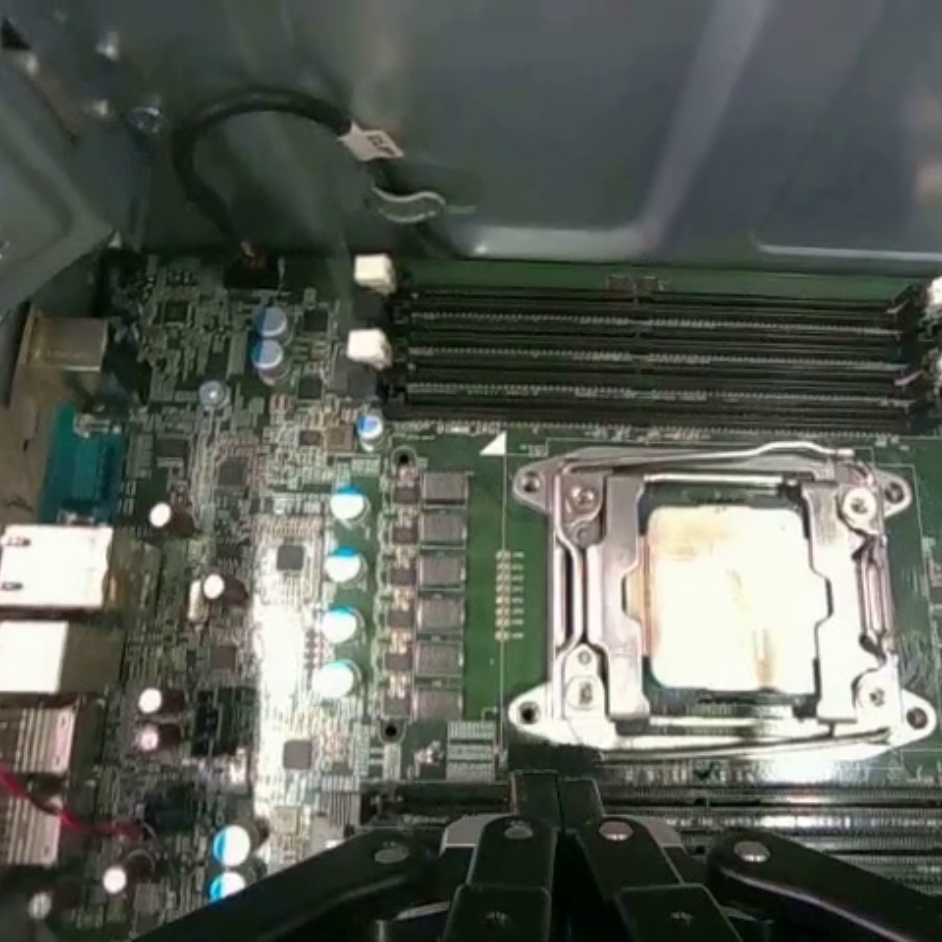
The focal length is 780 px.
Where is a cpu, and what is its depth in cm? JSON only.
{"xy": [731, 587], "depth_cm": 18.8}
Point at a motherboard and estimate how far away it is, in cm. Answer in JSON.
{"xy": [273, 587], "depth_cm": 19.1}
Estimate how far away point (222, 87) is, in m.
0.156
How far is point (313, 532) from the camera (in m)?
0.195
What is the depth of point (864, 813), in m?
0.182
